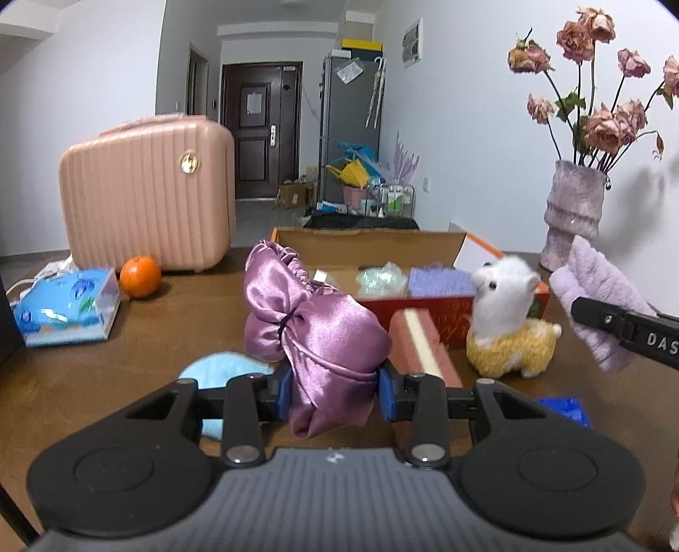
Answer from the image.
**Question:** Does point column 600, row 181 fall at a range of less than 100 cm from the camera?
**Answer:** yes

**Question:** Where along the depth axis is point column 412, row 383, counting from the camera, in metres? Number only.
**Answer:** 0.106

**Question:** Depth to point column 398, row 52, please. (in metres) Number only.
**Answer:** 2.094

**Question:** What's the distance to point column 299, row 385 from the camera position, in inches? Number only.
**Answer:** 4.9

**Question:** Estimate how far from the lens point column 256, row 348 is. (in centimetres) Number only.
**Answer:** 14.9

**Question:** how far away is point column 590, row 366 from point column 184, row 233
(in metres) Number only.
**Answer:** 0.600

